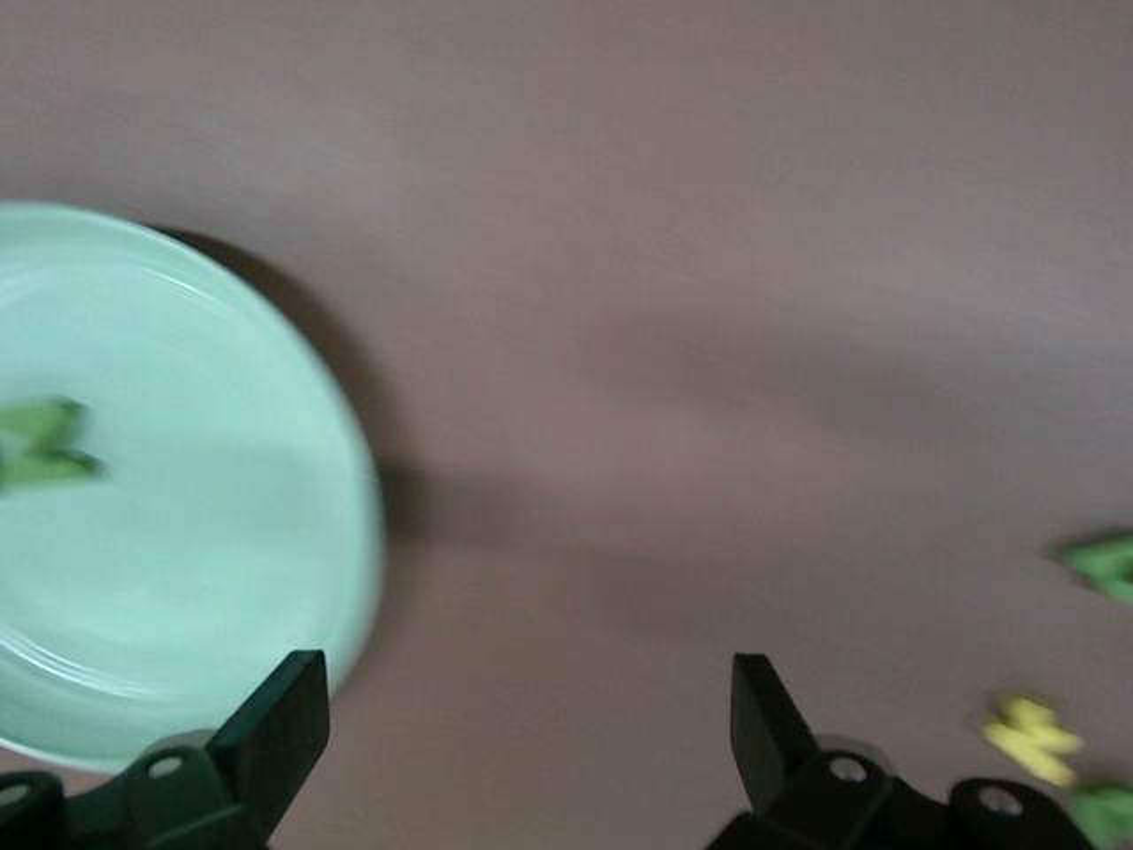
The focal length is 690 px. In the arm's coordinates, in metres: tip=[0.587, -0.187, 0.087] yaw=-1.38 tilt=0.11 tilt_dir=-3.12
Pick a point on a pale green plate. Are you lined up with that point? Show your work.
Pale green plate: pixel (163, 576)
Going straight down, the gripper lands at: (548, 552)
Gap right in the picture ≈ -0.146 m
Gap up in the picture ≈ -0.006 m
Picture right, in the arm's axes = (cos(yaw), sin(yaw)) = (cos(-1.38), sin(-1.38)) = (0.190, -0.982)
Picture up, in the arm's axes = (-sin(yaw), cos(yaw)) = (0.982, 0.190)
Move = gap right × picture right + gap up × picture up = -0.146 × (0.190, -0.982) + (-0.006) × (0.982, 0.190) = (-0.034, 0.142) m
Target = tip + move = (0.587, -0.187) + (-0.034, 0.142) = (0.553, -0.045) m
Length of the move = √((-0.034)² + 0.142²) = 0.146 m
Lined up (within 0.02 m)? 0.146 ≥ 0.02, so no
